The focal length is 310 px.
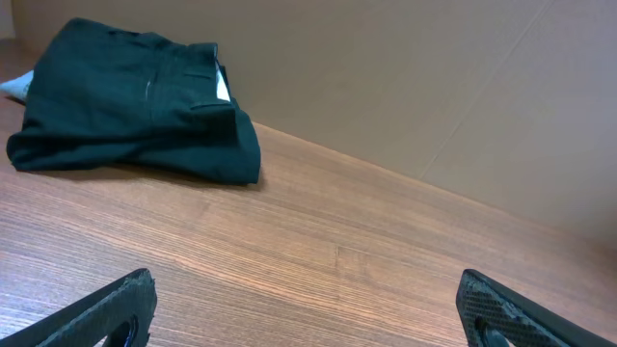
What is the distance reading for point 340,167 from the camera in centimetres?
57.9

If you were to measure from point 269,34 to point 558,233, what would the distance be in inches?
28.86

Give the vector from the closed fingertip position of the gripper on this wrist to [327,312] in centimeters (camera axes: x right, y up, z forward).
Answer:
(1.9, -10.1, 20.7)

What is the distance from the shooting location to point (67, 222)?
28.6 centimetres

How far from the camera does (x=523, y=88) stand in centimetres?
53.7

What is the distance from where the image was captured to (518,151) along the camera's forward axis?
603mm

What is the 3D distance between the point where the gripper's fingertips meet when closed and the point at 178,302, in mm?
210

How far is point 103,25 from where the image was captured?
501 millimetres

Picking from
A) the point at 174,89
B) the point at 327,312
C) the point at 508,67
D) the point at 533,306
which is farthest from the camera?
the point at 508,67

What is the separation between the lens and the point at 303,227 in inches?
15.56

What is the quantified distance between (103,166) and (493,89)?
0.606m

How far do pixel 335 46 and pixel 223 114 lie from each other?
0.256m

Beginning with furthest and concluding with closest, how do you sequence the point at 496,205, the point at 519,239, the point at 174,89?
the point at 496,205, the point at 519,239, the point at 174,89

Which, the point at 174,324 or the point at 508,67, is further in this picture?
the point at 508,67

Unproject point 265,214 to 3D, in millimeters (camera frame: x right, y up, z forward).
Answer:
(-54, -50, 392)

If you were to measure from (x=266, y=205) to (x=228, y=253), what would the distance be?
0.100m

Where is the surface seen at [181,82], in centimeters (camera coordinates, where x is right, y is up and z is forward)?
(-19.2, 13.8, 46.9)

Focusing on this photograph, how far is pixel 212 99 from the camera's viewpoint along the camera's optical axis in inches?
15.62

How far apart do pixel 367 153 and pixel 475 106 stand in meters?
0.212

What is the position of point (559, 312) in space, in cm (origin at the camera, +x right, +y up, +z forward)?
(35.2, -19.5, 43.5)

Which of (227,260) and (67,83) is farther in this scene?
(67,83)

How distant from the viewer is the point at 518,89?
0.539m

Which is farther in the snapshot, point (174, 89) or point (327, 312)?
point (174, 89)

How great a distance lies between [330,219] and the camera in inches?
16.96

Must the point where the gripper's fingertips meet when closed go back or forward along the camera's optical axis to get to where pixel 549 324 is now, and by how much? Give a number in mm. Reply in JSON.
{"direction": "back", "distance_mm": 33}

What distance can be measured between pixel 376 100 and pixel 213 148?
32.1 centimetres

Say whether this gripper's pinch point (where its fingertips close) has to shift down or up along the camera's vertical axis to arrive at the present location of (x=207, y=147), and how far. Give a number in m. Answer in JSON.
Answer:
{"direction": "up", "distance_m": 0.066}
